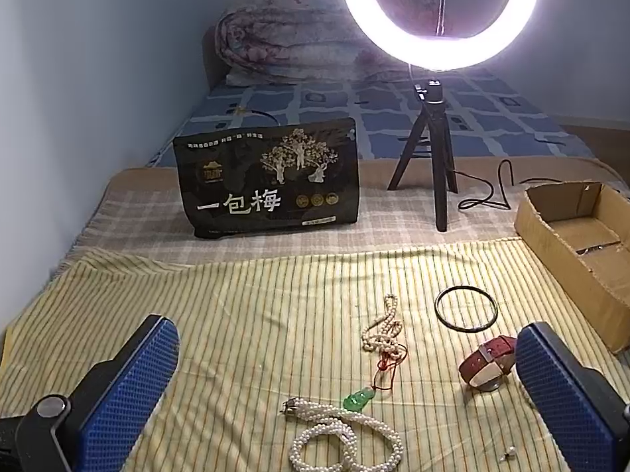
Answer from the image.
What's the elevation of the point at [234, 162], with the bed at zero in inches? 3.9
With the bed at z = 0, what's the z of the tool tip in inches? 8.9
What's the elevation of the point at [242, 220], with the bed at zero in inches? 0.8
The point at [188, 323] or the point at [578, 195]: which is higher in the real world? point at [578, 195]
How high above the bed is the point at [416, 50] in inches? 9.1
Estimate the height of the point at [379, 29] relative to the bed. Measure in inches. 10.1
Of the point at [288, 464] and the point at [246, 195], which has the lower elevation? point at [288, 464]
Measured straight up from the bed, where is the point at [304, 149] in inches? 4.2
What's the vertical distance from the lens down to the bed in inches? 12.8
